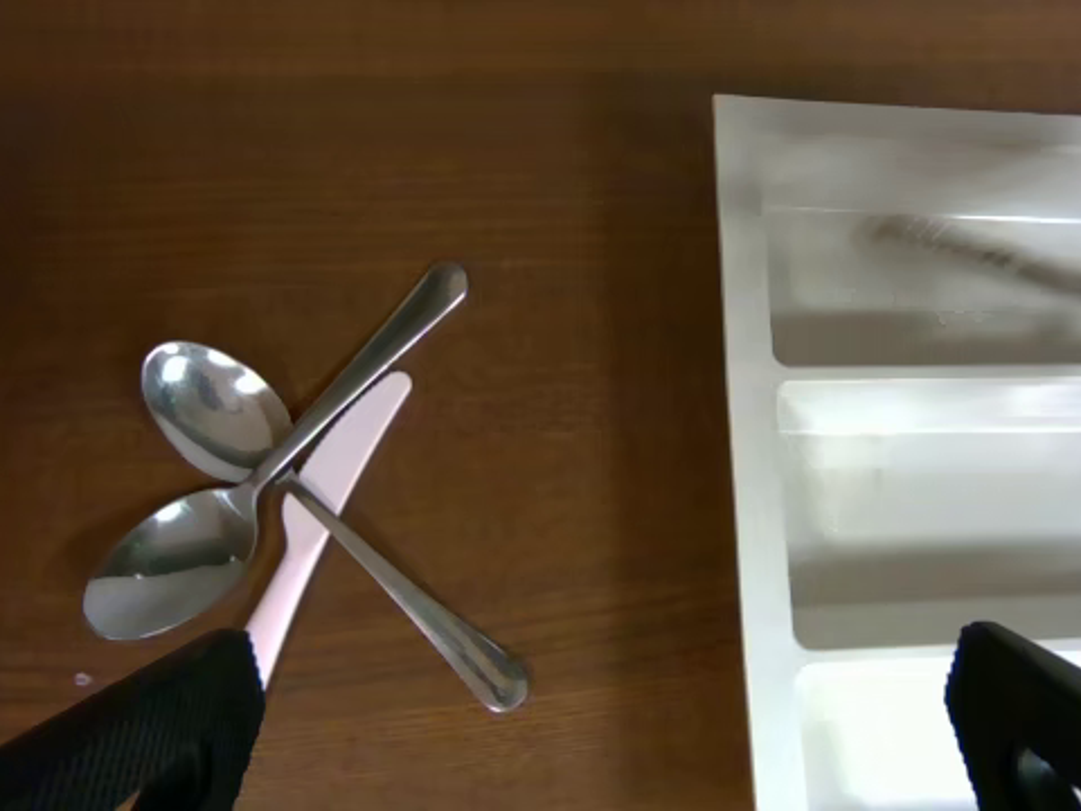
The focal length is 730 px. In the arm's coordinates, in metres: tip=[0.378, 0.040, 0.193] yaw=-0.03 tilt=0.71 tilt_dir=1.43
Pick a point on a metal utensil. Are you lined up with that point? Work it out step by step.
Metal utensil: at (170, 571)
Going straight down, the gripper lands at: (559, 617)
Gap right in the image ~ -0.143 m
Gap up in the image ~ 0.016 m
Image right, in the arm's axes = (cos(yaw), sin(yaw)) = (cos(-0.03), sin(-0.03)) = (1.000, -0.030)
Image up, in the arm's axes = (-sin(yaw), cos(yaw)) = (0.030, 1.000)
Move = gap right * image right + gap up * image up = -0.143 * (1.000, -0.030) + 0.016 * (0.030, 1.000) = (-0.143, 0.020) m
Goal = tip + move = (0.378, 0.040) + (-0.143, 0.020) = (0.235, 0.060) m
Distance to move = sqrt((-0.143)**2 + 0.020**2) = 0.144 m
Lined up (within 0.02 m)? 0.144 >= 0.02, so no
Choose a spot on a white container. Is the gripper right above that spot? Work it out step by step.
White container: at (1030, 462)
Going straight down, the gripper lands at: (559, 617)
Gap right in the image ~ 0.210 m
Gap up in the image ~ 0.067 m
Image right, in the arm's axes = (cos(yaw), sin(yaw)) = (cos(-0.03), sin(-0.03)) = (1.000, -0.030)
Image up, in the arm's axes = (-sin(yaw), cos(yaw)) = (0.030, 1.000)
Move = gap right * image right + gap up * image up = 0.210 * (1.000, -0.030) + 0.067 * (0.030, 1.000) = (0.212, 0.061) m
Goal = tip + move = (0.378, 0.040) + (0.212, 0.061) = (0.590, 0.101) m
Distance to move = sqrt(0.212**2 + 0.061**2) = 0.221 m
Lined up (within 0.02 m)? 0.221 >= 0.02, so no
